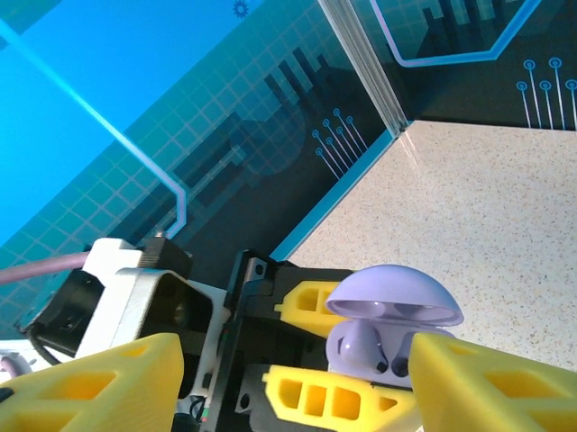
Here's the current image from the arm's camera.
### I'd like to know the width of the earbud seen at (359, 346). [cm] Just the number.
1.7

### Depth to the earbud seen at (359, 346), please. [cm] Just the number.
12.3

